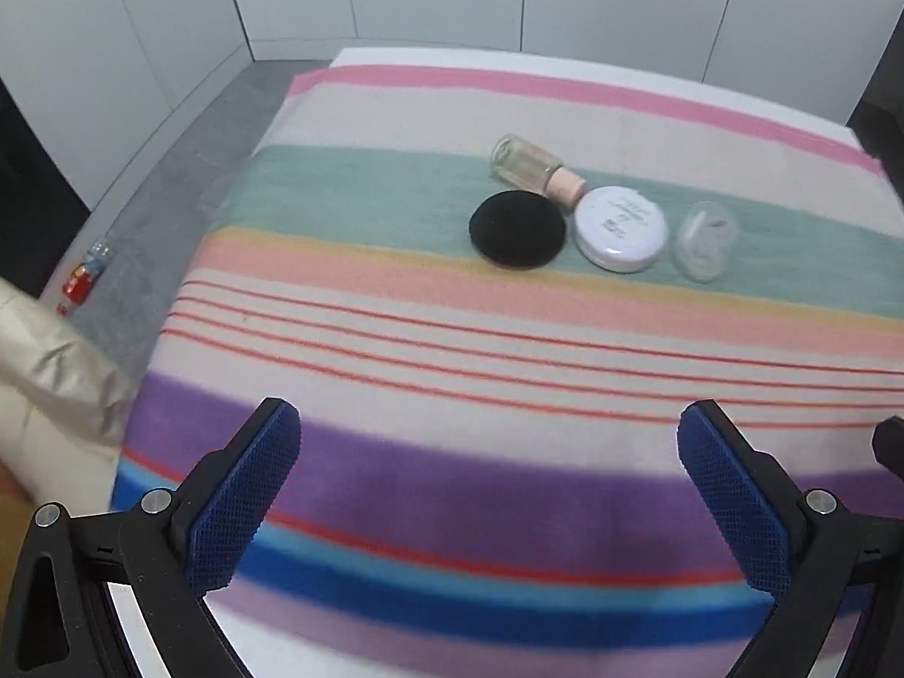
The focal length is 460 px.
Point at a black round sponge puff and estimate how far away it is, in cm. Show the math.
Location: (518, 229)
Endpoints: (469, 229), (565, 229)
Span in the image = 565 - 469 = 96 px
Physical span ≈ 5.6 cm
Distance = focal length · physical span / span in the image = 460 · 5.6 / 96 = 26.8 cm
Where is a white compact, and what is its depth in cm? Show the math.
Location: (621, 232)
Endpoints: (578, 202), (658, 256)
Span in the image = √((658 - 578)² + (256 - 202)²) = 97 px
Physical span ≈ 5.6 cm
Distance = focal length · physical span / span in the image = 460 · 5.6 / 97 = 26.6 cm
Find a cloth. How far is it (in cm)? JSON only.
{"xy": [489, 544], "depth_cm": 17.7}
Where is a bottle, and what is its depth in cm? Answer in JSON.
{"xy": [518, 162], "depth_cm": 27.9}
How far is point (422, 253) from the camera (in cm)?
26.3
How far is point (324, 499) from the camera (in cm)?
18.5
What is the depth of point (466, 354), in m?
0.23
